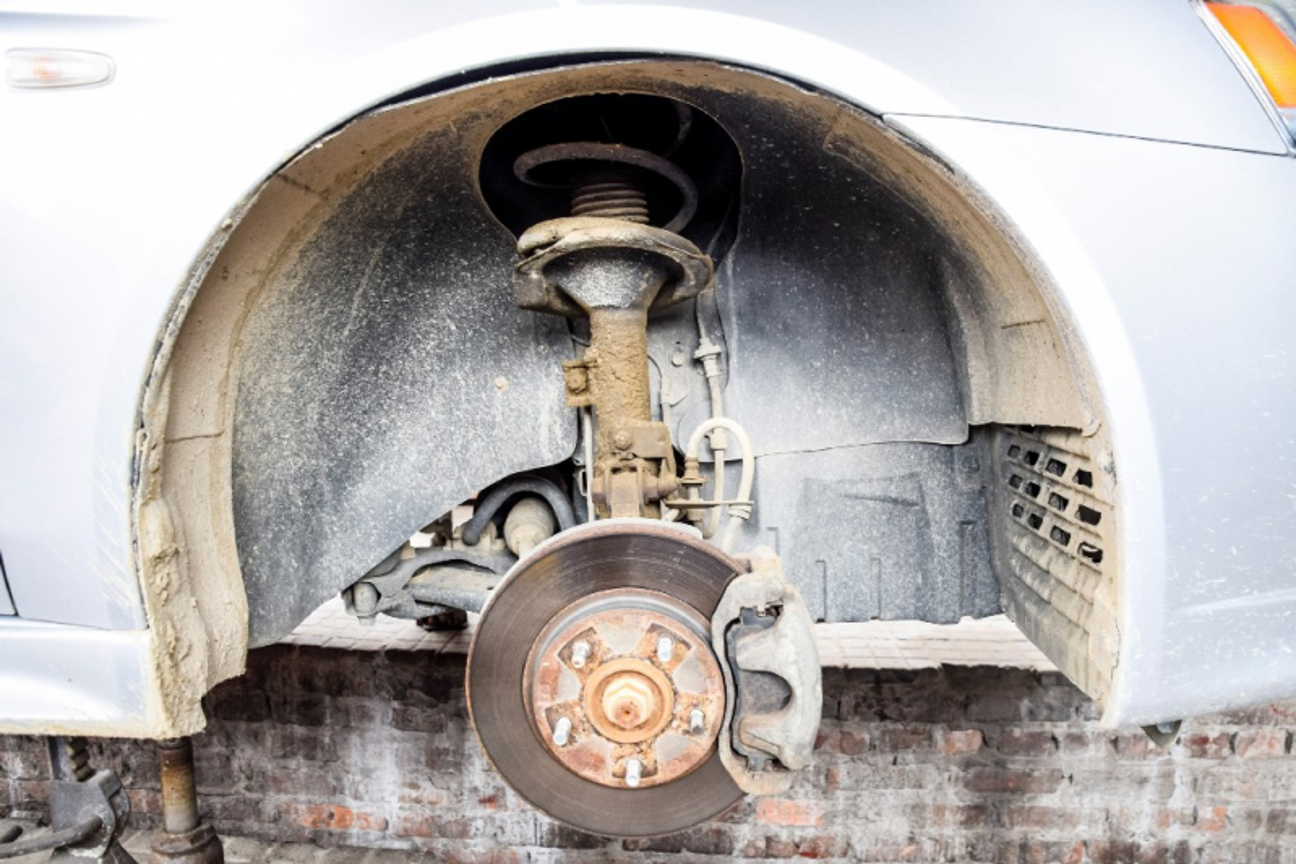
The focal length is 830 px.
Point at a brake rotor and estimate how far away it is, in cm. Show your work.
Position in the image: (607, 678)
Edges: (600, 522), (613, 834)
Apparent span = sqrt((613 - 600)^2 + (834 - 522)^2) = 312 px
True span: about 28.5 cm
Distance = focal length * true span / apparent span = 830 * 28.5 / 312 = 75.8 cm
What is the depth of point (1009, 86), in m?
0.647
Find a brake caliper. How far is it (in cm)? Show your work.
Position in the image: (766, 676)
Edges: (763, 547), (769, 793)
Apparent span = sqrt((769 - 763)^2 + (793 - 547)^2) = 246 px
True span: about 21.5 cm
Distance = focal length * true span / apparent span = 830 * 21.5 / 246 = 72.5 cm
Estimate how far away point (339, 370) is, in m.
0.892
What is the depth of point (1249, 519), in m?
0.671
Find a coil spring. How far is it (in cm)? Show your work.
Position in the image: (610, 180)
Edges: (518, 159), (696, 200)
Apparent span = sqrt((696 - 518)^2 + (200 - 159)^2) = 183 px
True span: about 19.3 cm
Distance = focal length * true span / apparent span = 830 * 19.3 / 183 = 87.5 cm
